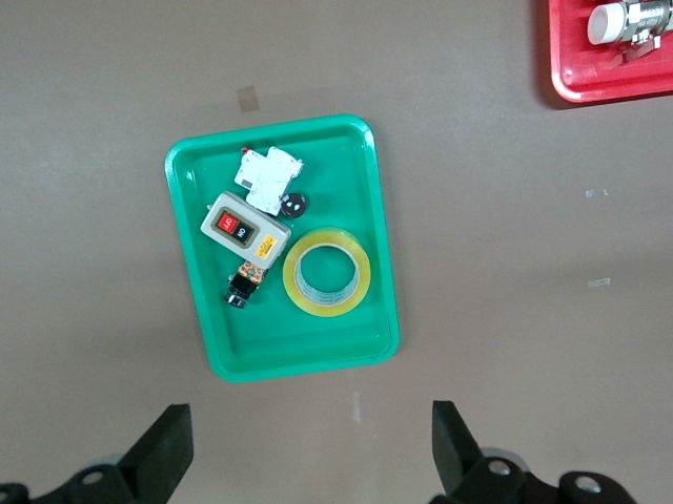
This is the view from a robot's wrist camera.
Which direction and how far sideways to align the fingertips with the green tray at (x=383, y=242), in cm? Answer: Best guess: 6.6 centimeters to the right.
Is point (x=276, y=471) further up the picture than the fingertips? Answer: No.
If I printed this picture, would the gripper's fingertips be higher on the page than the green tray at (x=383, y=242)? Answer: No.
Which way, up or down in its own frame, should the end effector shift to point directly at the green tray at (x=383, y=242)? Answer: Move the gripper up.
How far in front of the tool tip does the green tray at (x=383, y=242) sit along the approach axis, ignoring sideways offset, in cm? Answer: That'd be 36.8 centimeters.
